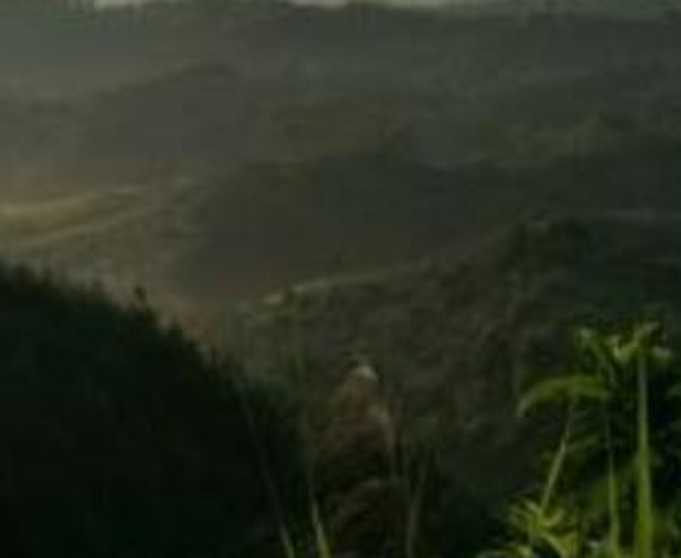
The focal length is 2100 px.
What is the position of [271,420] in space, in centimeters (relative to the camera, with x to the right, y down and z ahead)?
(-98, 202, 2979)

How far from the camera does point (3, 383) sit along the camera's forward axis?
28252 millimetres

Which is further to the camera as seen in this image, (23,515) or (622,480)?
(23,515)

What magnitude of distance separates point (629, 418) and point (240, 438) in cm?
2492

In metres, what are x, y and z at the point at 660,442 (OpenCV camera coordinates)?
(0.70, 0.36, 4.61)

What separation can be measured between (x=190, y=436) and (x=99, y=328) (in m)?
4.12

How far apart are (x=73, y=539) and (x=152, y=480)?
3448mm

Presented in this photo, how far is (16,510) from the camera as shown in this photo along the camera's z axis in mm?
23678

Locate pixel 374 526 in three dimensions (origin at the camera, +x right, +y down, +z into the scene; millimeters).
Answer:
(60, 434, 3669)

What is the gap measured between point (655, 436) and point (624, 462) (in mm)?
195

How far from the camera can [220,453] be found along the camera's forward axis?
29135 millimetres

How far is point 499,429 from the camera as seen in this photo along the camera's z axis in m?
67.4

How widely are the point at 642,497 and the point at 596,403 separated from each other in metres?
2.58

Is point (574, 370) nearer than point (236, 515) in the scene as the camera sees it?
Yes

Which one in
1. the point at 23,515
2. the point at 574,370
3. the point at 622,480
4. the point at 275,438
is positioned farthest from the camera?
the point at 275,438

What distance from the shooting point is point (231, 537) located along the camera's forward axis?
2486 cm

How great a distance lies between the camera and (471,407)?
2798 inches

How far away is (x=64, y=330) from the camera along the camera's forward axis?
1274 inches

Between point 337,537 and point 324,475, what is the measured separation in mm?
444

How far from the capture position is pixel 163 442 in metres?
28.3

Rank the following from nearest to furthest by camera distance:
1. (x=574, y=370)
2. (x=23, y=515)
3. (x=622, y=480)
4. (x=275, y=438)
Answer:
(x=622, y=480) → (x=574, y=370) → (x=23, y=515) → (x=275, y=438)

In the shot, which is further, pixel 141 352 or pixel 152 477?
pixel 141 352

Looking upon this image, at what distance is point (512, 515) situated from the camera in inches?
156
